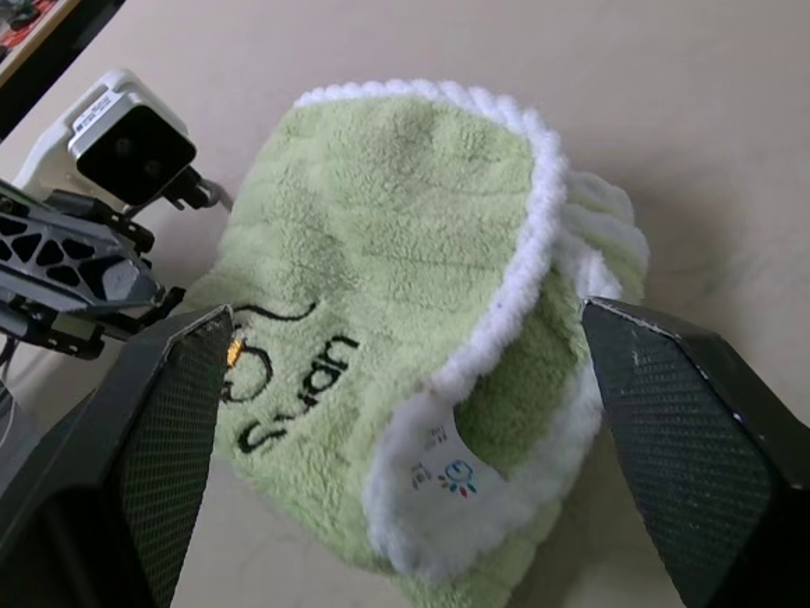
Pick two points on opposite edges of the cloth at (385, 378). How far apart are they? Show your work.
Physical span ≈ 12.5 cm
Opposite edges: (309, 527), (523, 114)
Span in pixels = √((523 − 309)² + (527 − 114)²) = 465 px
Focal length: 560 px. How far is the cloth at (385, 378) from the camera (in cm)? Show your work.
Depth = focal length × physical span / span in pixels = 560 × 12.5 / 465 = 15.1 cm
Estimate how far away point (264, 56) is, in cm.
37.6
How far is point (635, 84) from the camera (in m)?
0.198
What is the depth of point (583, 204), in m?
0.152
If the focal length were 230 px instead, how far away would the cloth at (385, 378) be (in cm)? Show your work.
Depth = focal length × physical span / span in pixels = 230 × 12.5 / 465 = 6.2 cm
